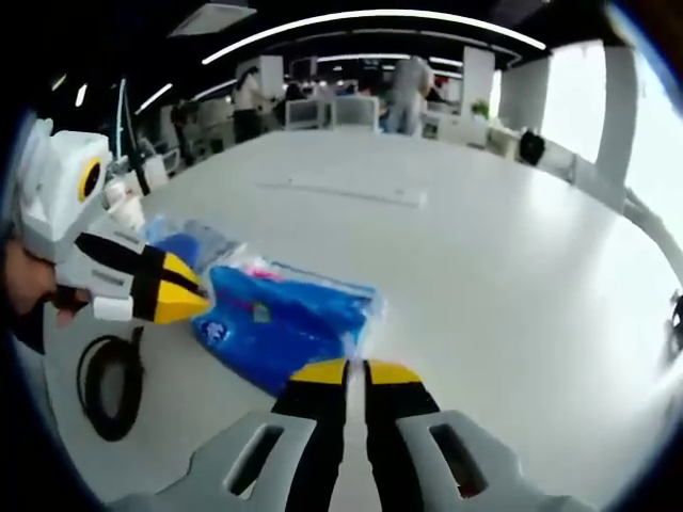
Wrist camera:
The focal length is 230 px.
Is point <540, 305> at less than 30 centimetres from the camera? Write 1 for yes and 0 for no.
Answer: 1
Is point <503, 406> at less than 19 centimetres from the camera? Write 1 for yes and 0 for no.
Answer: 1
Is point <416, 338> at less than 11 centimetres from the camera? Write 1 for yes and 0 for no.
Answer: 0
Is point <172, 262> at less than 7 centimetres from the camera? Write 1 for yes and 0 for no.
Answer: 0
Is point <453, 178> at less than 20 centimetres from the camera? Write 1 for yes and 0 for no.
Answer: 0
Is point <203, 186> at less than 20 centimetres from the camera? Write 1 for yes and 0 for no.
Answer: 0
